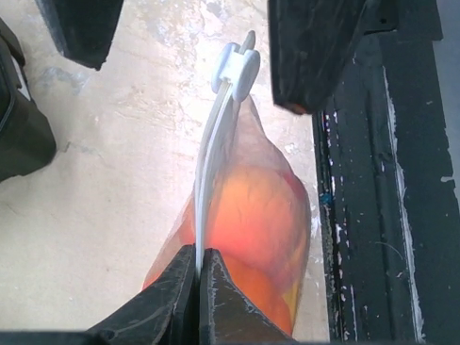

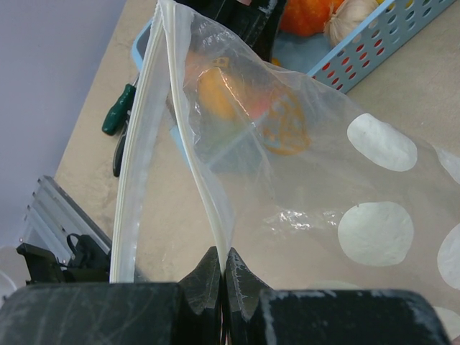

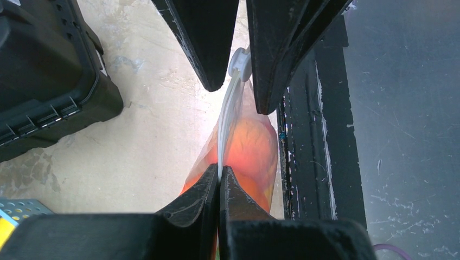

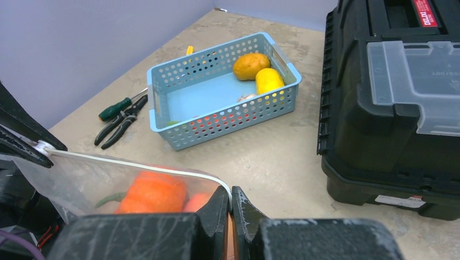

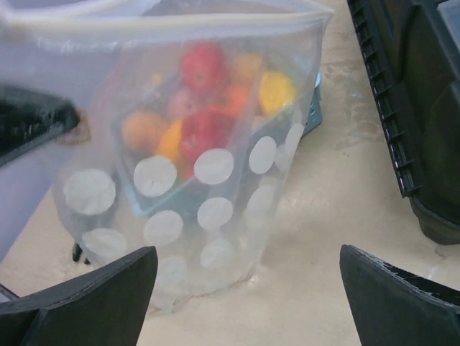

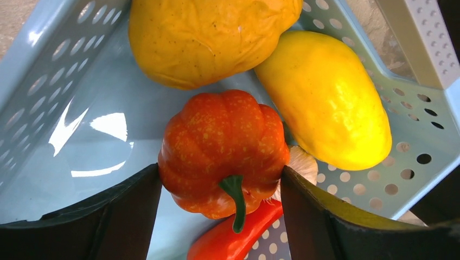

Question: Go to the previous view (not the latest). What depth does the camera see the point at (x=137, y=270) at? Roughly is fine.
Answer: The point at (x=137, y=270) lies at roughly 5 inches from the camera.

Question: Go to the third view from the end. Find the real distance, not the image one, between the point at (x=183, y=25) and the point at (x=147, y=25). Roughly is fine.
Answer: The distance of the point at (x=183, y=25) from the point at (x=147, y=25) is about 6 inches.

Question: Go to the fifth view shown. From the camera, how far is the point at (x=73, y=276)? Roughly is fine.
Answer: Relative to the camera, the point at (x=73, y=276) sits at a depth of 20 inches.

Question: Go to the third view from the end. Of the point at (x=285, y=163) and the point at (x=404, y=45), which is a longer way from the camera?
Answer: Ranking the point at (x=285, y=163) and the point at (x=404, y=45) by depth, the farther comes out as the point at (x=285, y=163).

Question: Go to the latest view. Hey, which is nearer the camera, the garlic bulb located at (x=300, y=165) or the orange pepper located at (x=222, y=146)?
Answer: In the depth comparison of the garlic bulb located at (x=300, y=165) and the orange pepper located at (x=222, y=146), the closer one is the orange pepper.

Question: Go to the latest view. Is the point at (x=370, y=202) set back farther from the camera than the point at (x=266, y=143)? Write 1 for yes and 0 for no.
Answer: 1

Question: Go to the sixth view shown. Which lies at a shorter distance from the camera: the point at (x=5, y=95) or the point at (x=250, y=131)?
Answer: The point at (x=5, y=95) and the point at (x=250, y=131) differ in depth, and the closer of them is the point at (x=5, y=95).

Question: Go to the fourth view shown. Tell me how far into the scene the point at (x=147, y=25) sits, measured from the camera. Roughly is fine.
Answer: The point at (x=147, y=25) is at a depth of 29 inches.

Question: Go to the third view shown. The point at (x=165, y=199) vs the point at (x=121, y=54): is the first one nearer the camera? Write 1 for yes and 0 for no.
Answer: 1

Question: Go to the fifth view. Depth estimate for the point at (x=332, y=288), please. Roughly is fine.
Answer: The depth of the point at (x=332, y=288) is 14 inches.

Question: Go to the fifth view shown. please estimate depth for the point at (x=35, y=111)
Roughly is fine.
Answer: Seen from the camera, the point at (x=35, y=111) lies at a depth of 6 inches.

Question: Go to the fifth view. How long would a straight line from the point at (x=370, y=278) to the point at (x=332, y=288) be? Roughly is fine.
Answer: The Euclidean distance from the point at (x=370, y=278) to the point at (x=332, y=288) measures 11 inches.

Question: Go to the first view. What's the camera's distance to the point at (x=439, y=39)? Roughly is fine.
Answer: The point at (x=439, y=39) is at a depth of 16 inches.

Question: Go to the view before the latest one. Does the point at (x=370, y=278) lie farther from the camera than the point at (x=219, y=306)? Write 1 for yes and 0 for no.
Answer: 0

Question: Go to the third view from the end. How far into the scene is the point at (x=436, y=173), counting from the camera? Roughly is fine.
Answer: Along the camera's viewing axis, the point at (x=436, y=173) is 10 inches out.

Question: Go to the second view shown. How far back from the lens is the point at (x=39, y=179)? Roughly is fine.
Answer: The camera is separated from the point at (x=39, y=179) by 24 inches.

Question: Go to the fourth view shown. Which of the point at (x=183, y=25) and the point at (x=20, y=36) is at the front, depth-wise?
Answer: Of the two, the point at (x=183, y=25) and the point at (x=20, y=36), the one nearest the camera is the point at (x=20, y=36).

